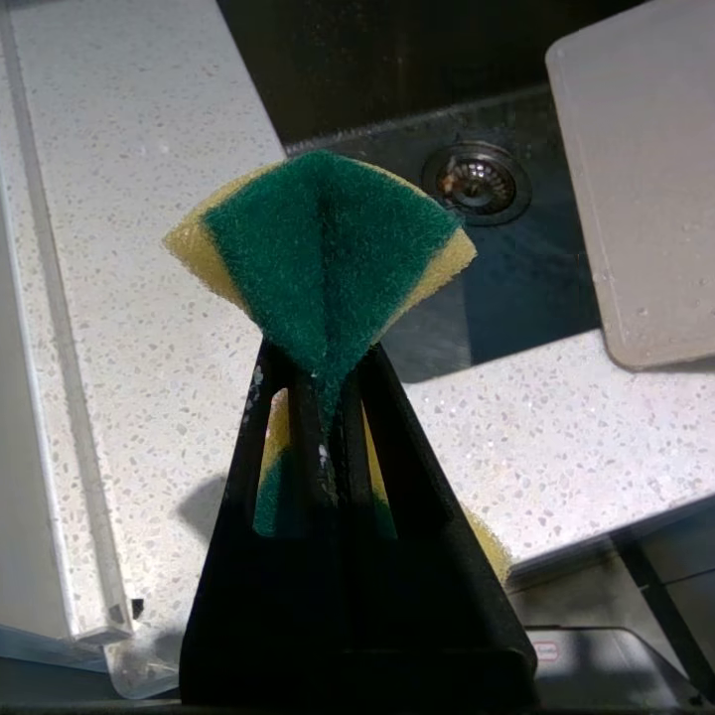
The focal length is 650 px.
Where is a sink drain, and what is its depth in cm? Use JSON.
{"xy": [475, 180], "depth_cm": 69.9}
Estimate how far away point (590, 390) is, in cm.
33.2
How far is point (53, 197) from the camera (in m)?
0.409
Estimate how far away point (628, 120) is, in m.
0.387
